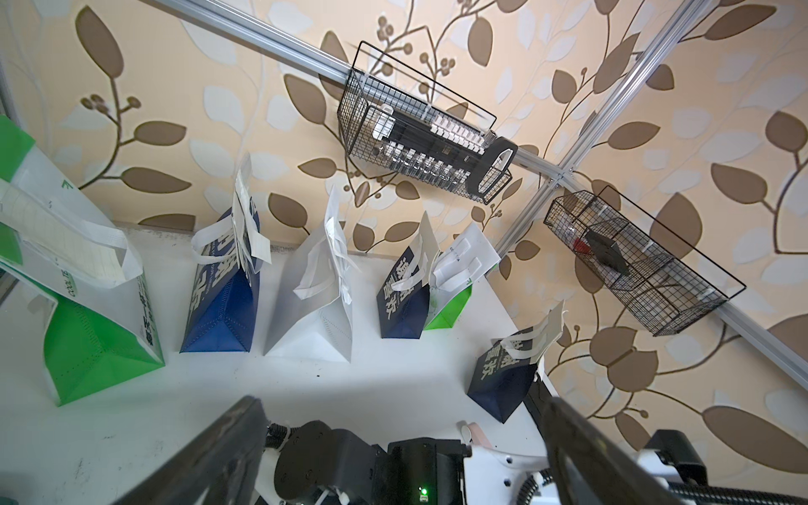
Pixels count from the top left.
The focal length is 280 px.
Euclidean distance to the white bag at pixel (x=304, y=318) from fingertips	43.4 centimetres
the lined receipt distance along gripper axis	23.8 centimetres
the lined receipt lateral displacement	left by 37.2 centimetres
